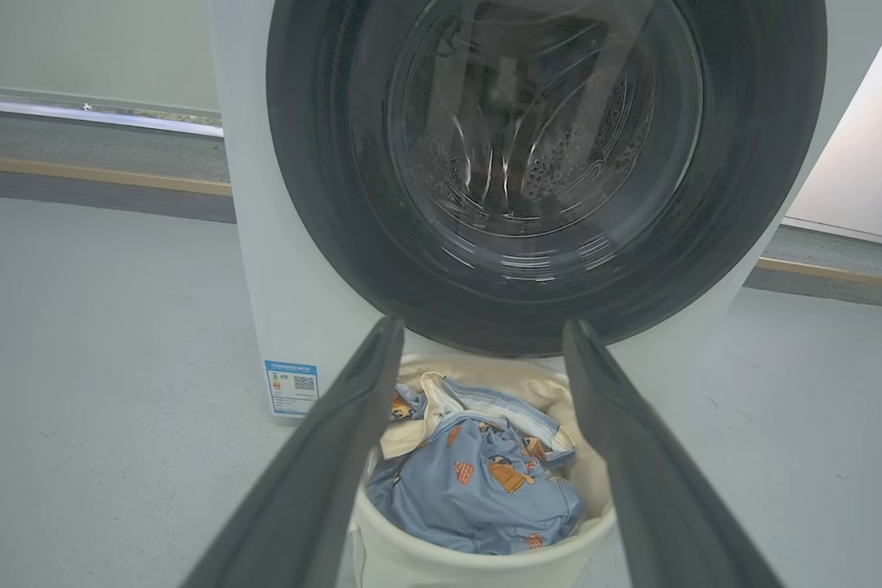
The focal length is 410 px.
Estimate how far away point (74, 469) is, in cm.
51.0
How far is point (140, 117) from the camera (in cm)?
112.2
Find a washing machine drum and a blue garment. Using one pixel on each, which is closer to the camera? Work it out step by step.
Washing machine drum: at (541, 149), depth ≈ 44.1 cm
Blue garment: at (465, 492), depth ≈ 37.9 cm
Compare the depths: 37.9 < 44.1
Closer to the camera: blue garment
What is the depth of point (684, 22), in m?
0.34
